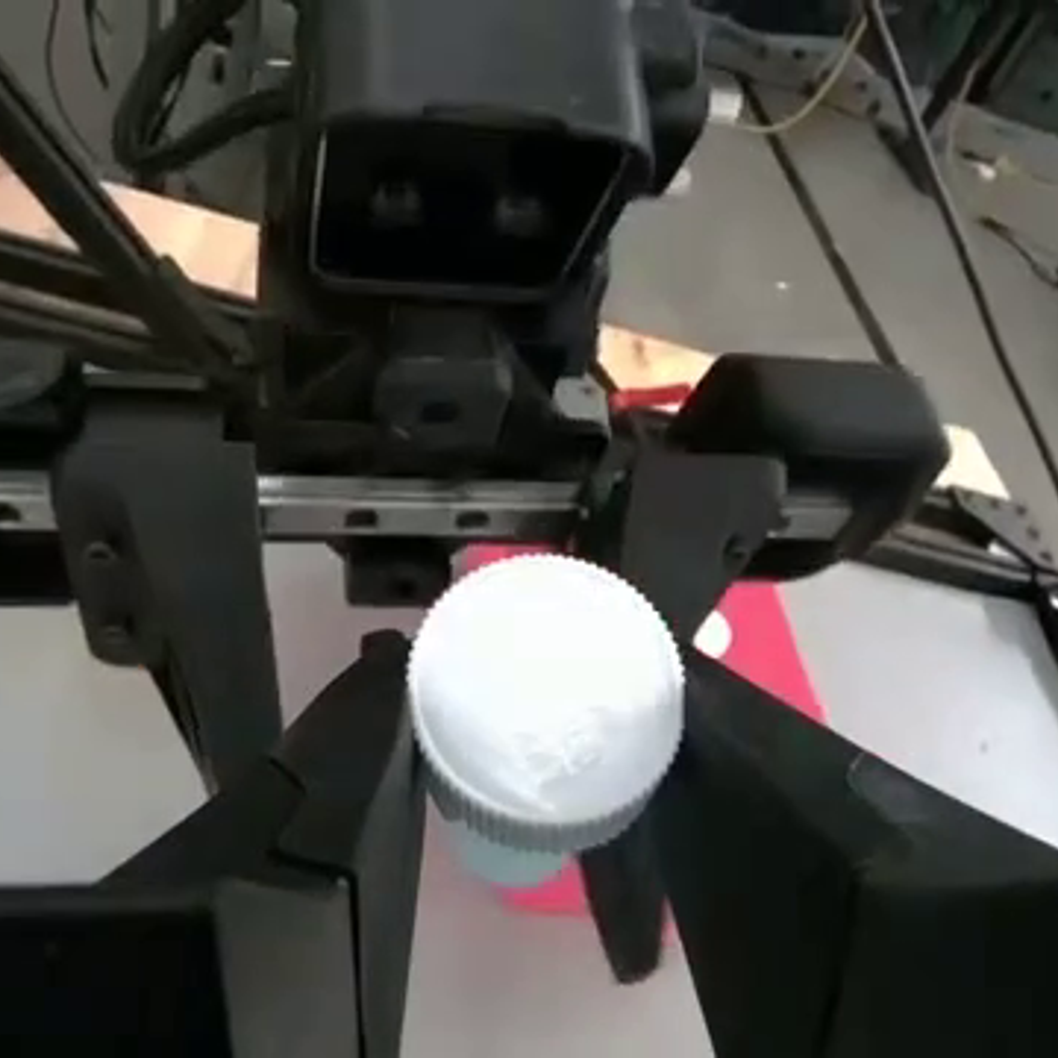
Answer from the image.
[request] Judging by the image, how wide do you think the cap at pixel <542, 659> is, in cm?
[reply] 2.5 cm
